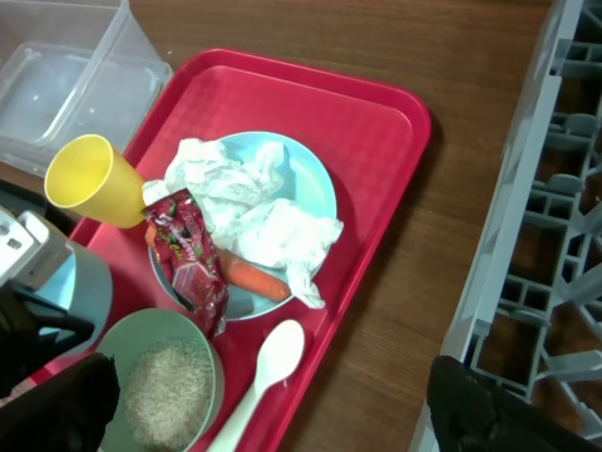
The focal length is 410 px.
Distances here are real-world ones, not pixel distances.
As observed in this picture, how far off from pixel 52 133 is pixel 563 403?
18.22 inches

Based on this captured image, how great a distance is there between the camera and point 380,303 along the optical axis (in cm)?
33.6

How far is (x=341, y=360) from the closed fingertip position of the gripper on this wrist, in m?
0.247

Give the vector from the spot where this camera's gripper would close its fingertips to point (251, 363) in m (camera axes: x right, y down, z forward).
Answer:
(-0.034, 0.081, 0.245)

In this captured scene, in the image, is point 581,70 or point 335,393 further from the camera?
point 581,70

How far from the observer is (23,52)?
1.899 ft

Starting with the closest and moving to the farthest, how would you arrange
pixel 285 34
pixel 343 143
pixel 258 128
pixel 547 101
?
pixel 547 101 → pixel 343 143 → pixel 258 128 → pixel 285 34

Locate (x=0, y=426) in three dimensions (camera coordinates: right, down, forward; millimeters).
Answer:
(-45, 30, 57)

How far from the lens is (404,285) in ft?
1.104

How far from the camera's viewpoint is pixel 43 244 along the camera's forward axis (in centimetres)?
25.3

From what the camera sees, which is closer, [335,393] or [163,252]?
[335,393]

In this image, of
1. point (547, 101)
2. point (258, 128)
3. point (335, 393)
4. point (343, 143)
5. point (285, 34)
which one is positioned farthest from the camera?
point (285, 34)

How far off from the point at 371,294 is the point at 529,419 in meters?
0.276

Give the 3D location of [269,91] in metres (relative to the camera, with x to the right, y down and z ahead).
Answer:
(-0.036, -0.147, 0.442)

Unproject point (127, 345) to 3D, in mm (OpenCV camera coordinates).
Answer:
(-148, 102, 335)

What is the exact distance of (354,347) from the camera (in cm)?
32.9

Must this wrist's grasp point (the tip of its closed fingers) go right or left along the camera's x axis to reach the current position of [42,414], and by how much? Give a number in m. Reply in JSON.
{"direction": "left", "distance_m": 0.035}

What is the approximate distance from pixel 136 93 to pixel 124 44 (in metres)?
0.058

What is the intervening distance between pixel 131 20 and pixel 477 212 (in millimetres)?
386

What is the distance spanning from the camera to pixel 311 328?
0.338m

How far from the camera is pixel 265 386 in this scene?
0.322m

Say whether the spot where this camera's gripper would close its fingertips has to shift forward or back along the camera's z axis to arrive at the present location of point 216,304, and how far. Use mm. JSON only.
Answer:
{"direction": "forward", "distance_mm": 234}

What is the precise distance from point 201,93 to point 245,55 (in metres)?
0.067

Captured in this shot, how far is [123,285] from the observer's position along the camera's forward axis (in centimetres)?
39.9

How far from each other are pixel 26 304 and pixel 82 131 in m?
0.197

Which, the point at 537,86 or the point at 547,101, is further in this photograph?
the point at 537,86

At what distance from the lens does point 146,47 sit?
1.470ft
